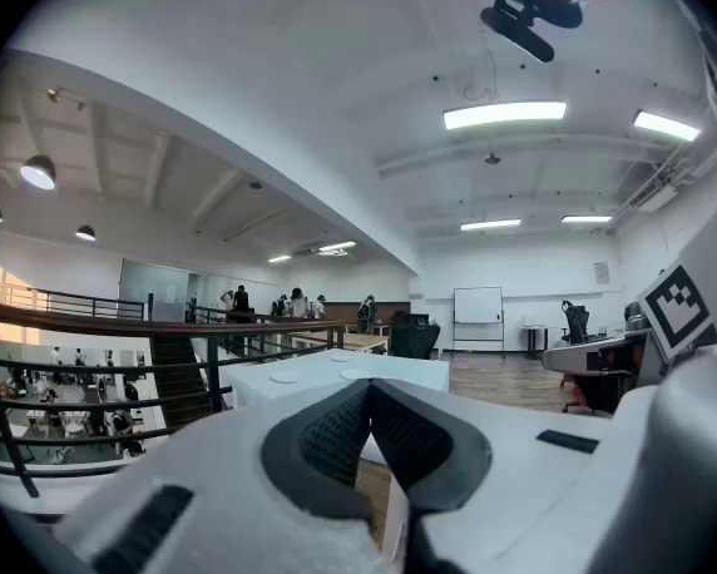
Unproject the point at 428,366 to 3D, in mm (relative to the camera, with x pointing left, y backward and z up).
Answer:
(-461, -1156, -534)

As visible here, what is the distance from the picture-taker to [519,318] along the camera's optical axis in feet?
12.496

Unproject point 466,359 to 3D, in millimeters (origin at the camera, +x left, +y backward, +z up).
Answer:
(-2532, -3884, -1704)

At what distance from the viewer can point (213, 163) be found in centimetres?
272.9

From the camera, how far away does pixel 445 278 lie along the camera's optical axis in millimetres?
4887

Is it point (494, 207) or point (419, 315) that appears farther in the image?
point (494, 207)

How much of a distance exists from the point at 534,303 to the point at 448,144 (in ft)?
13.902

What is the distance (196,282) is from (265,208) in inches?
139.33

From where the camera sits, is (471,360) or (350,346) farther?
(471,360)

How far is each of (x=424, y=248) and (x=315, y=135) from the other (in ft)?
14.321

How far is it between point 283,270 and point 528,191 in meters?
8.021

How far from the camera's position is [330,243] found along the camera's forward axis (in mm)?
6037

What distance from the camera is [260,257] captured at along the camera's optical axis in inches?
265.36

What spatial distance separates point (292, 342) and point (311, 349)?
118.7 centimetres

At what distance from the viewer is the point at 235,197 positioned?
3.741 metres

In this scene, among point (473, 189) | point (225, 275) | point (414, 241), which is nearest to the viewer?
point (473, 189)

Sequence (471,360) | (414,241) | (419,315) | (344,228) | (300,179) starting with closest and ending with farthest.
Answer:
(300,179), (419,315), (344,228), (471,360), (414,241)

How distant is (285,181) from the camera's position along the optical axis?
139.9 cm

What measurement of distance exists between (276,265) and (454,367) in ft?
22.830

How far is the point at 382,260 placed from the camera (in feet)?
19.793

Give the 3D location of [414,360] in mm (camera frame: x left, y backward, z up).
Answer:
(-416, -1329, -554)

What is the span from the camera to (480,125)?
1.790m

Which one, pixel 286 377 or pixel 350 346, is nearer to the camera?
pixel 286 377
